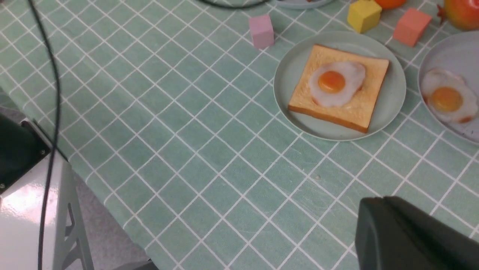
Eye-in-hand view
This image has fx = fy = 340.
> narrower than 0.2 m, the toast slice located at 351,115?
Yes.
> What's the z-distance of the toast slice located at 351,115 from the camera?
It's roughly 472 mm from the lens.
